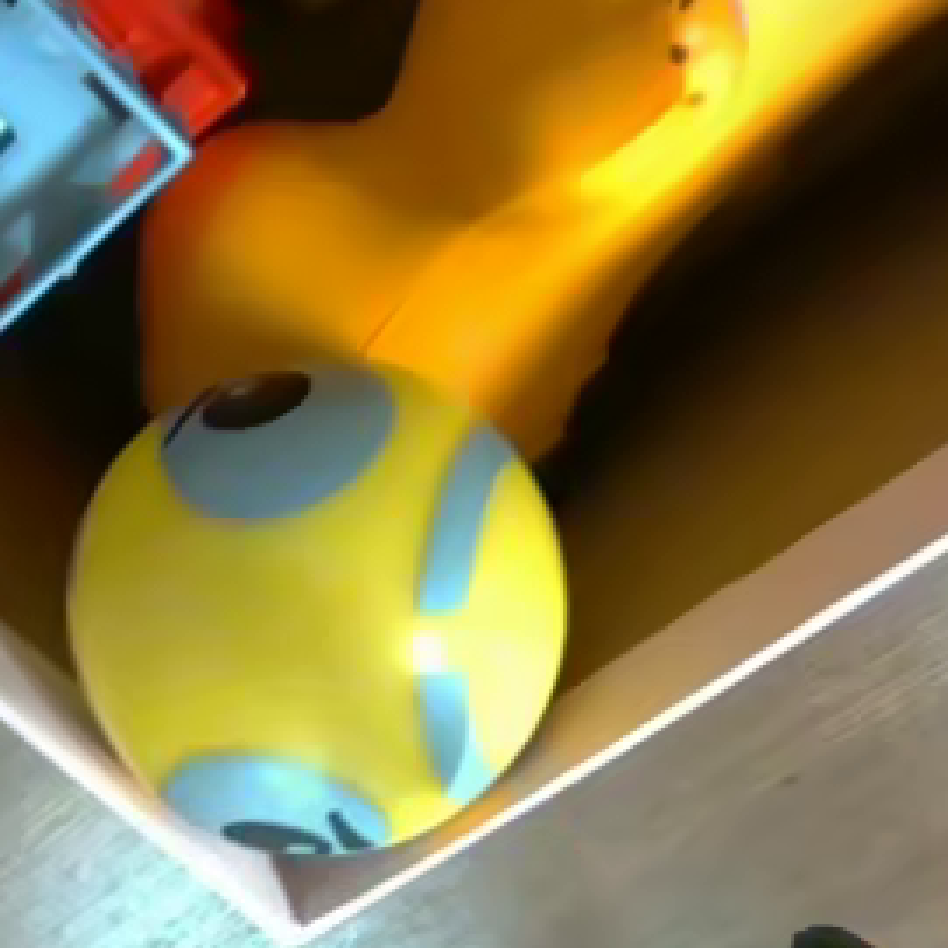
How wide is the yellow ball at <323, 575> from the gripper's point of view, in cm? 5.5 centimeters
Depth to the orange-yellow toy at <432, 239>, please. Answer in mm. 141 millimeters
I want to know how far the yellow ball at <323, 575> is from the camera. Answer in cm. 11.5 centimeters
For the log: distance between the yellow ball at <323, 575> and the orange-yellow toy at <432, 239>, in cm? 5.1 centimeters
